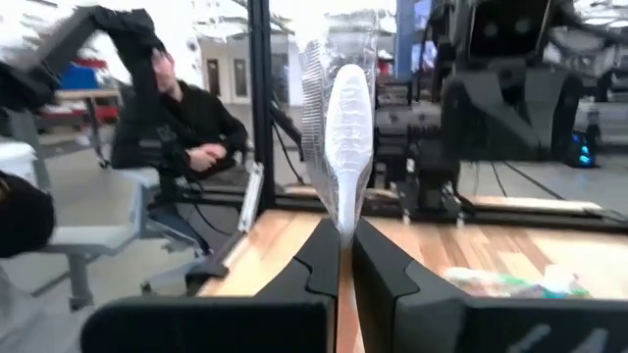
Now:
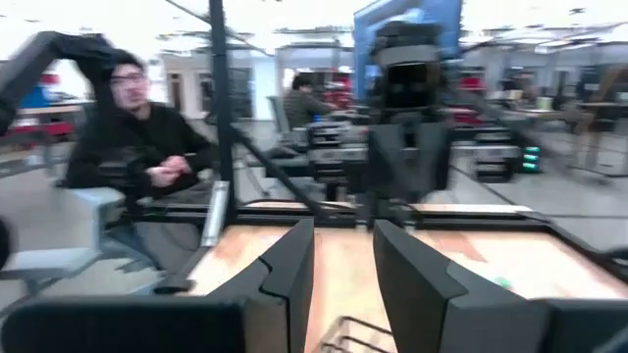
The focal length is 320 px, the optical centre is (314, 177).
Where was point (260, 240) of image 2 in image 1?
[296, 228]
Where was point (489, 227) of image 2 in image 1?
[553, 226]
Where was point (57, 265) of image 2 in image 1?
[99, 241]
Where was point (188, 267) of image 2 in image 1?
[223, 252]
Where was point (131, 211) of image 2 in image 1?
[169, 192]
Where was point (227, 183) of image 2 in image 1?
[262, 166]
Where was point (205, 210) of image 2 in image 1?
[241, 193]
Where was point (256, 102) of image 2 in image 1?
[290, 88]
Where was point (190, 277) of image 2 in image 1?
[224, 263]
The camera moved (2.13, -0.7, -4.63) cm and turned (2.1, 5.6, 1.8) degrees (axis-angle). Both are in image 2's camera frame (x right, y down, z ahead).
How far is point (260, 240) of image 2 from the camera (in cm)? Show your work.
Match in image 1: (296, 228)
Lens distortion: small
Corrected for the turn = (296, 228) rotated by (-2.1, -5.6, -1.8) degrees = (266, 242)
Disparity in x = 266 - 260 = 6 px, too small to triangulate
Estimated depth ≈ 68.0 cm
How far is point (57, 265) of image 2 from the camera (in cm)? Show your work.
Match in image 1: (99, 241)
Lens distortion: small
Corrected for the turn = (99, 241) rotated by (-2.1, -5.6, -1.8) degrees = (51, 266)
Disparity in x = 51 - 57 = -6 px, too small to triangulate
Estimated depth ≈ 68.2 cm
